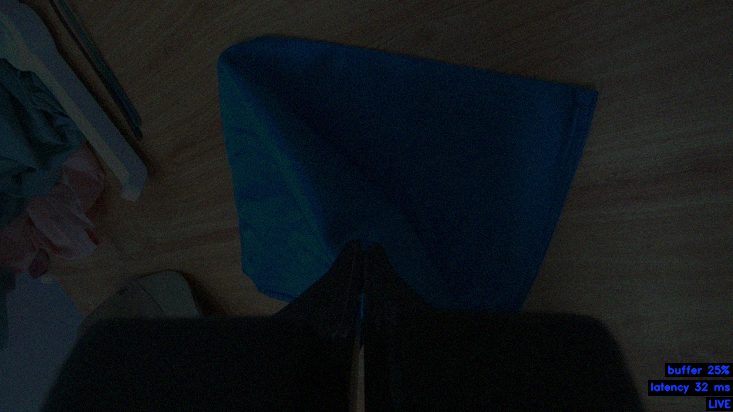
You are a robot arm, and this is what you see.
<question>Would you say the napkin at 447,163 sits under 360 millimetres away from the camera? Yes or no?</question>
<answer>yes</answer>
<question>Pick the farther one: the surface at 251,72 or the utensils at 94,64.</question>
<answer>the utensils at 94,64</answer>
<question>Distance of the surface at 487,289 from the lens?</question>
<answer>265 millimetres</answer>
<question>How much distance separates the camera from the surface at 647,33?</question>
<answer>171 millimetres</answer>
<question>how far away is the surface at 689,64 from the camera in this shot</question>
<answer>170 millimetres</answer>
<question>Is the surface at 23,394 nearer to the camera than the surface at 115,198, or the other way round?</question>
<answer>the surface at 115,198</answer>
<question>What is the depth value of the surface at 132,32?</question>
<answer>318 millimetres</answer>
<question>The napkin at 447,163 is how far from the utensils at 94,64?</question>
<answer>355 millimetres</answer>
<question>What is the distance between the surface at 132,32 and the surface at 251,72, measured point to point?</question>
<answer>138 millimetres</answer>
